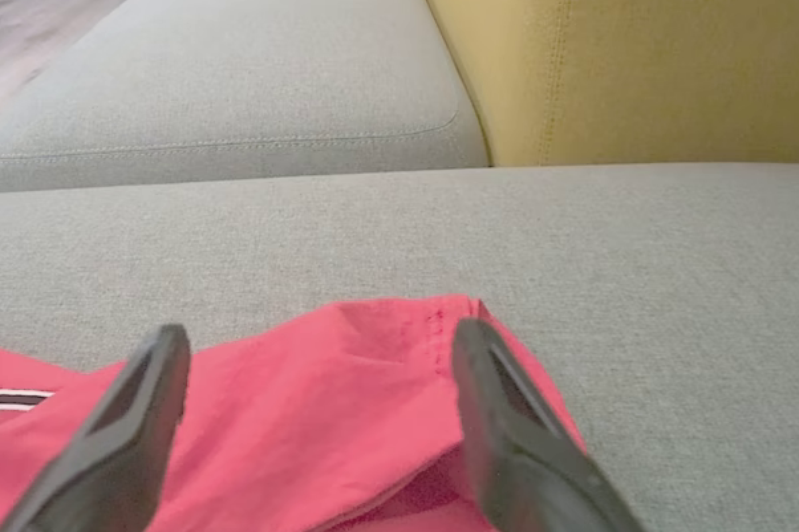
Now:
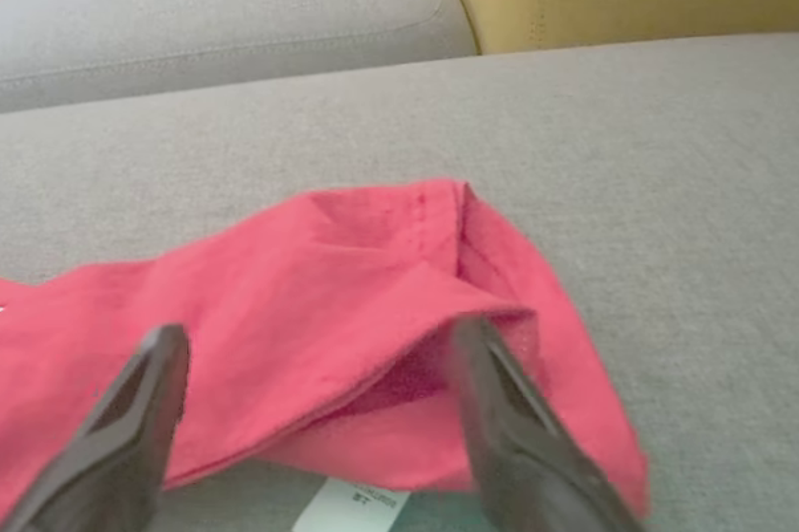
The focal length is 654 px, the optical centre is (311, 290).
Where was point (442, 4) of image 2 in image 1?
[457, 113]
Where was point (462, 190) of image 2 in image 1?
[476, 306]
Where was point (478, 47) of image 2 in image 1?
[489, 152]
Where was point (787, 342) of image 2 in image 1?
[774, 471]
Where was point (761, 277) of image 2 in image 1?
[750, 406]
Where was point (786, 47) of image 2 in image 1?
[777, 179]
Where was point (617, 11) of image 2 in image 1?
[621, 132]
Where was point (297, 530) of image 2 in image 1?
out of view
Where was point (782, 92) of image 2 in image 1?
[773, 224]
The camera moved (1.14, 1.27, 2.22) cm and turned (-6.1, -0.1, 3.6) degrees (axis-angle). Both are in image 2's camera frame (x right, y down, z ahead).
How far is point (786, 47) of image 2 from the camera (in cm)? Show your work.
Same point in image 1: (777, 179)
Lens distortion: too large to triangulate
Depth by eye ≈ 40.5 cm
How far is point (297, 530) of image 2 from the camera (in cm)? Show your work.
Same point in image 1: out of view, so can't triangulate
Depth by eye ≈ 19.5 cm
